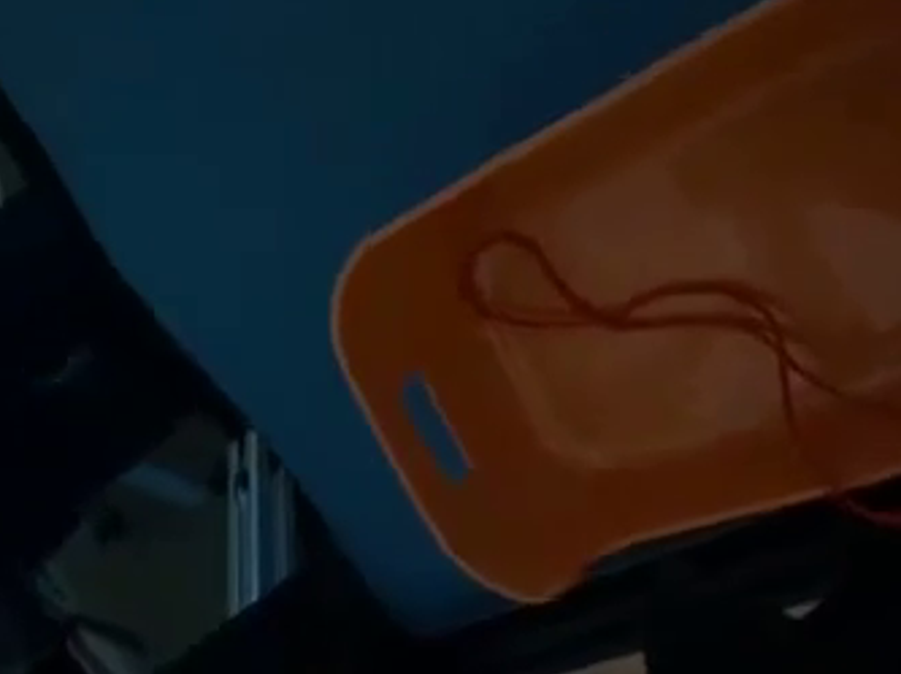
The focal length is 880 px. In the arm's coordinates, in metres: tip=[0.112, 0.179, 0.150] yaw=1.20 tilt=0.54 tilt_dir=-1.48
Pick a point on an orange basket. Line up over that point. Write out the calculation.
Orange basket: at (832, 163)
Where the gripper would land: (743, 228)
Offset right in the picture ~ 0.017 m
Offset up in the picture ~ 0.017 m
Picture right, in the arm's axes = (cos(yaw), sin(yaw)) = (cos(1.20), sin(1.20)) = (0.362, 0.932)
Picture up, in the arm's axes = (-sin(yaw), cos(yaw)) = (-0.932, 0.362)
Move = offset right * picture right + offset up * picture up = 0.017 * (0.362, 0.932) + 0.017 * (-0.932, 0.362) = (-0.010, 0.022) m
Target = tip + move = (0.112, 0.179) + (-0.010, 0.022) = (0.102, 0.201) m
Length of the move = sqrt((-0.010)**2 + 0.022**2) = 0.024 m
Lined up before the move (within 0.02 m)? 0.024 >= 0.02, so no
